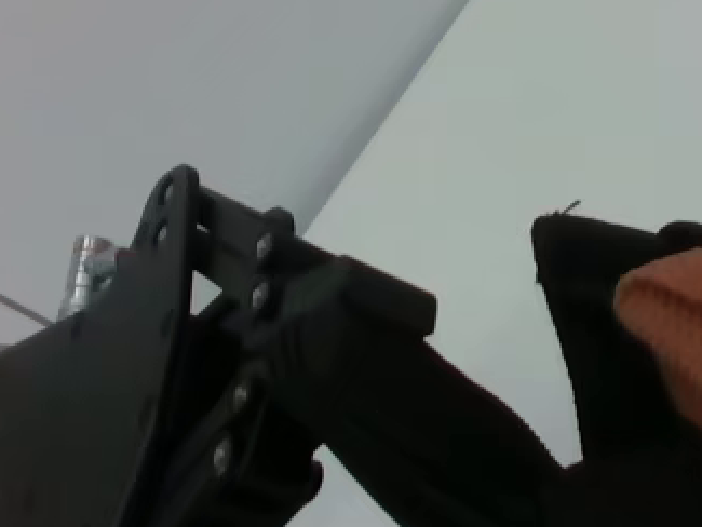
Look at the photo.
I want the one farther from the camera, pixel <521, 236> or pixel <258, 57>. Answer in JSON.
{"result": "pixel <258, 57>"}
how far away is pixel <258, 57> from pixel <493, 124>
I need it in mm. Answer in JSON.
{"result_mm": 158}
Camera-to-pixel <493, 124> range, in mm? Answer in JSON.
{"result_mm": 674}
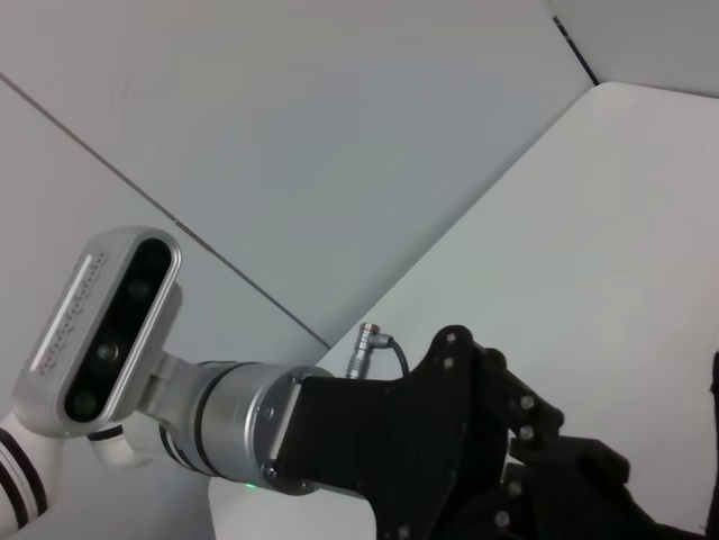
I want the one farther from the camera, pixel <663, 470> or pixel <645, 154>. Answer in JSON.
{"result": "pixel <645, 154>"}
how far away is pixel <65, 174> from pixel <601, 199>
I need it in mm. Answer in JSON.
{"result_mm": 476}
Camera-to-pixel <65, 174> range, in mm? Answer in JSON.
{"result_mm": 612}
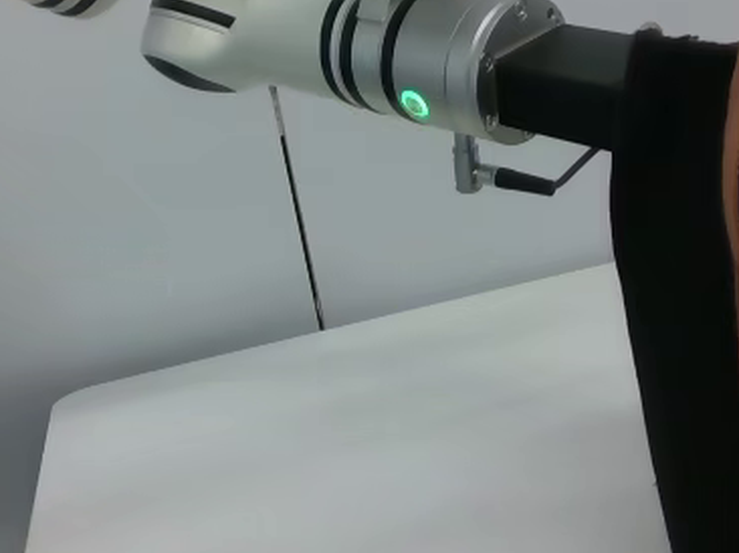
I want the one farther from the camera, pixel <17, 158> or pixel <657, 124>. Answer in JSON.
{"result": "pixel <17, 158>"}
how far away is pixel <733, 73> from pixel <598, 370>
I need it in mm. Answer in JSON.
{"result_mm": 413}
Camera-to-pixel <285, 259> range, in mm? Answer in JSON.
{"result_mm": 869}
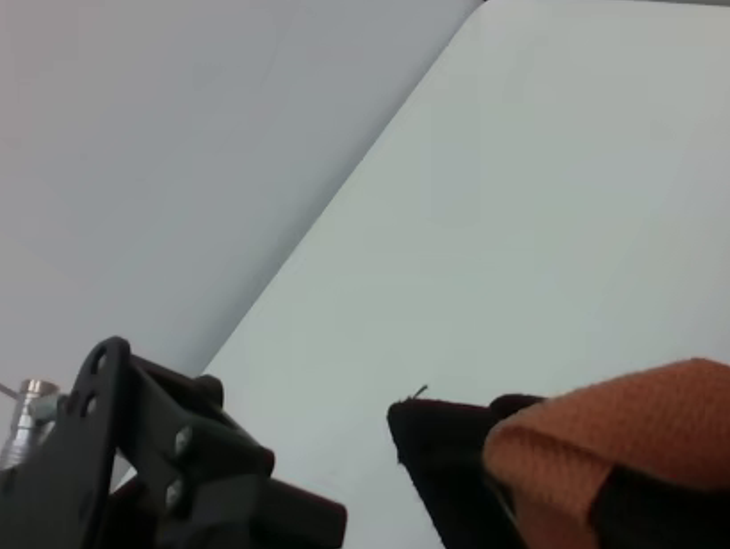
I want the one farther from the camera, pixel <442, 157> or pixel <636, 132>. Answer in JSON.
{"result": "pixel <442, 157>"}
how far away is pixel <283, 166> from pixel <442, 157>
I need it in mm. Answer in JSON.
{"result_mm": 137}
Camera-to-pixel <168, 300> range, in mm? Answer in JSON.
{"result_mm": 746}
